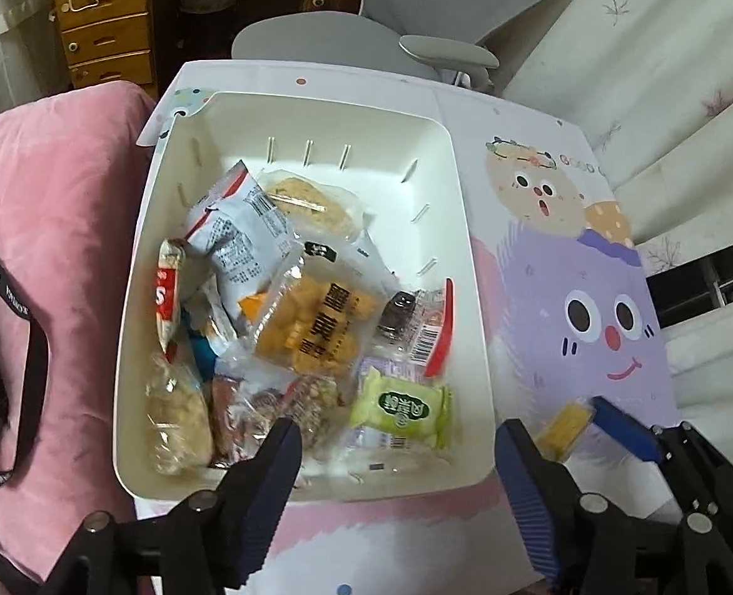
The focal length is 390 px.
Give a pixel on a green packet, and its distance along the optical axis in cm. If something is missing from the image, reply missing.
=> (403, 410), 25.8 cm
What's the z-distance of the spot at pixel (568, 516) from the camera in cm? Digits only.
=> 6.9
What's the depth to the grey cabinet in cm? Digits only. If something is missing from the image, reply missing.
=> missing
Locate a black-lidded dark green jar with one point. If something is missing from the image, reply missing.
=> missing
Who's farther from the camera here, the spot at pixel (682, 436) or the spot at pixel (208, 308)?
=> spot at pixel (208, 308)
